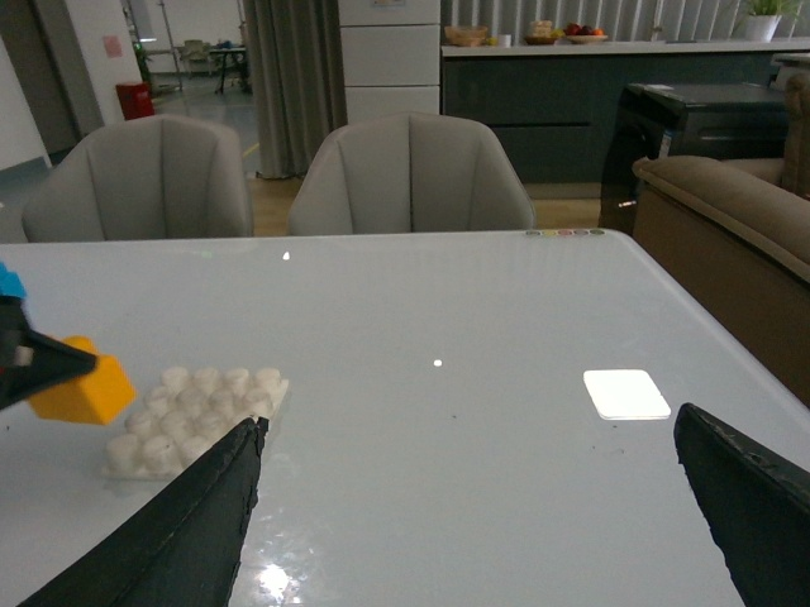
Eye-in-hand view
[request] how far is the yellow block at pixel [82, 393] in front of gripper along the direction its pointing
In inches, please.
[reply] About 7.4 in
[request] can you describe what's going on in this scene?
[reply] a shiny pale table has a white bumpy tray-like thing on it, and an orange-yellow block is next to a dark gripper-like part at the left edge. there's grey seating behind the table and a brown sofa on the right. further back you can see a curtain, a dark counter with fruit on it, and a potted plant.
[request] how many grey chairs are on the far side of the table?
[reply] two
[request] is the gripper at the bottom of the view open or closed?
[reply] it's open
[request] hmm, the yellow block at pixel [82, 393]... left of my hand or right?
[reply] Left
